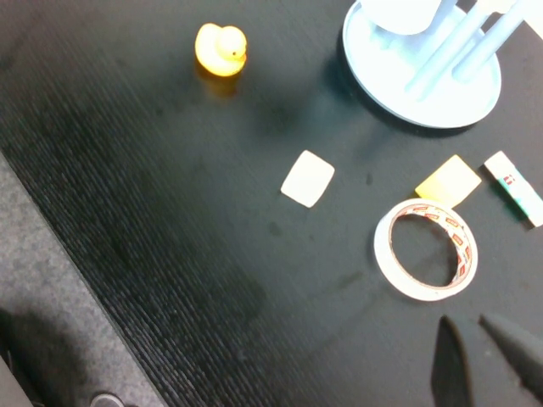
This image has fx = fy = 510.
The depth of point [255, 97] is 507 mm.
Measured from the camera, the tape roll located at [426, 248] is 487 mm away.
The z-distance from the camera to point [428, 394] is 432 mm.
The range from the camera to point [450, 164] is 487 mm.
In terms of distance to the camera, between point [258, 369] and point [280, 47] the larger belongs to point [280, 47].
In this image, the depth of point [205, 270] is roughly 425 mm.
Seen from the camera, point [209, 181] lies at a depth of 458 mm.
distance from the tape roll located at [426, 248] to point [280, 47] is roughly 253 mm
